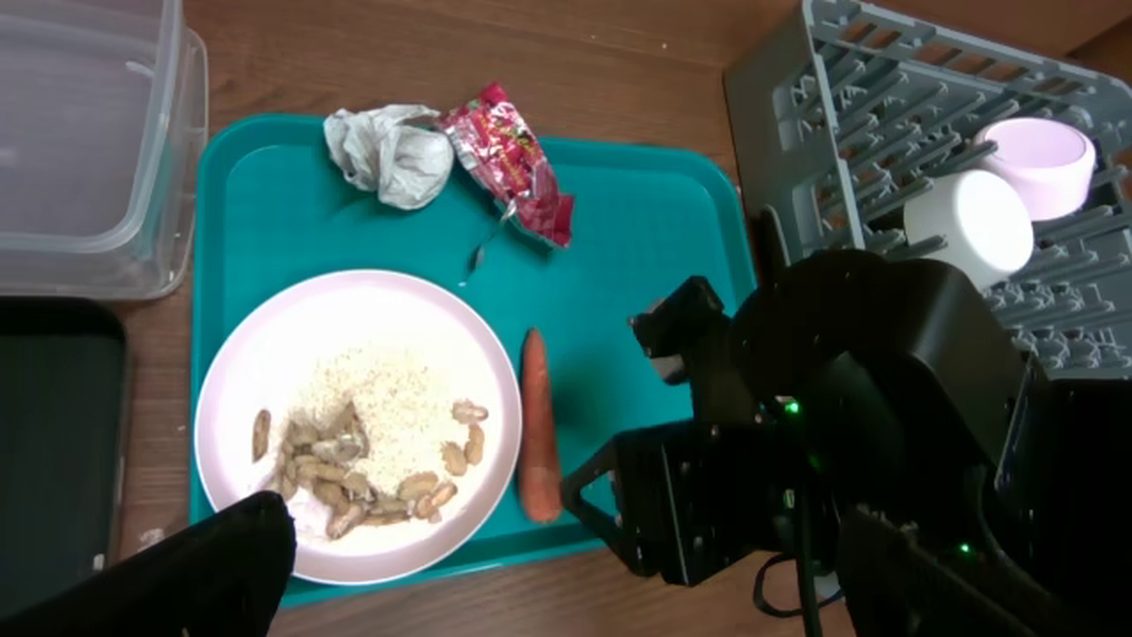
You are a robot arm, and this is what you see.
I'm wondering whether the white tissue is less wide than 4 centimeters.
nope

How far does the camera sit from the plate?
around 36.7 centimeters

